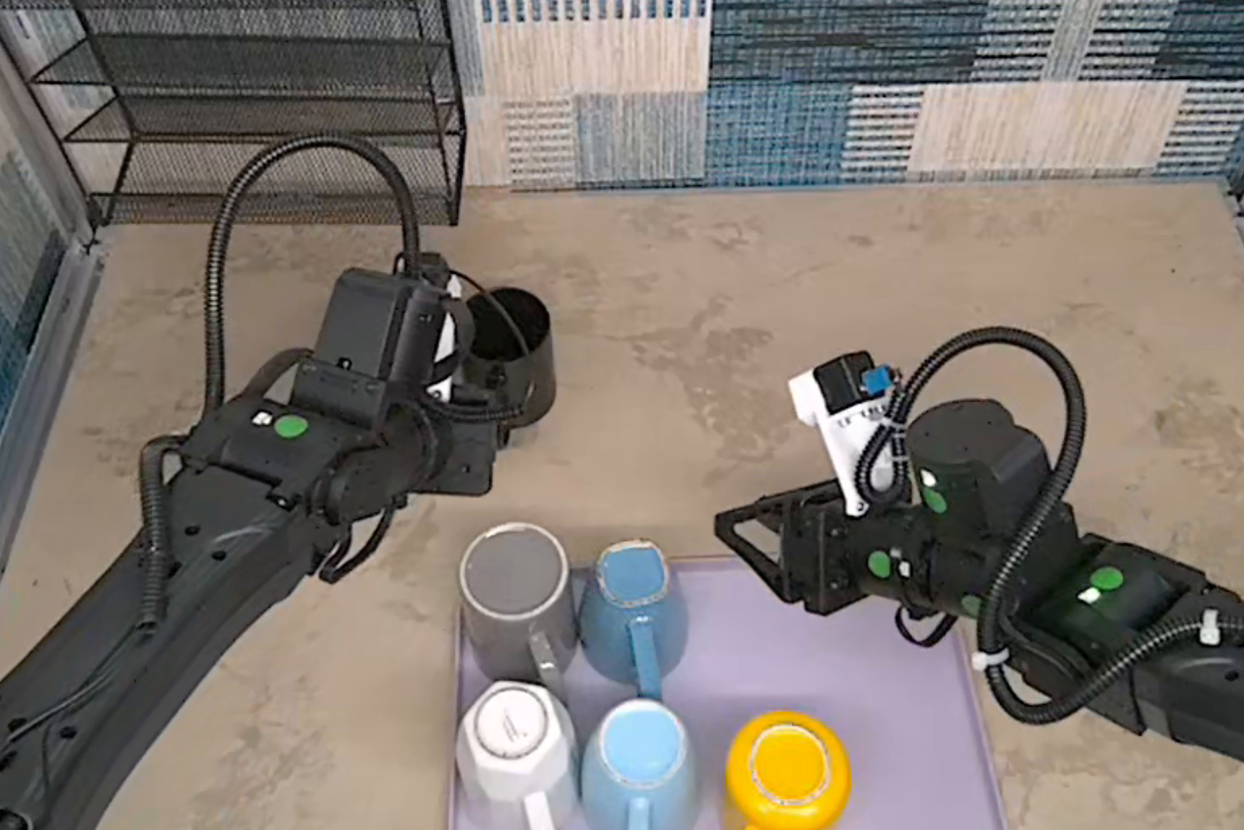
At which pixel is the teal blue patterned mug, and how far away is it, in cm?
(632, 621), 84.8 cm
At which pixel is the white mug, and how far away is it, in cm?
(515, 759), 76.9 cm
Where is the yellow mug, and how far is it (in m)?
(791, 775), 0.771 m
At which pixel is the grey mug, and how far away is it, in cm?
(514, 582), 84.6 cm
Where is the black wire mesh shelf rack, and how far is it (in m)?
(209, 39), 1.122 m
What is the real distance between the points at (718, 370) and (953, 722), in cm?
35.7
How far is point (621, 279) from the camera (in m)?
1.170
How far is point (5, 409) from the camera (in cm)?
113.7
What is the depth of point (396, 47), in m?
1.140
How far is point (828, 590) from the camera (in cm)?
71.3
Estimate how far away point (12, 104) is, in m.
1.129
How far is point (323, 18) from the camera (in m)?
1.114
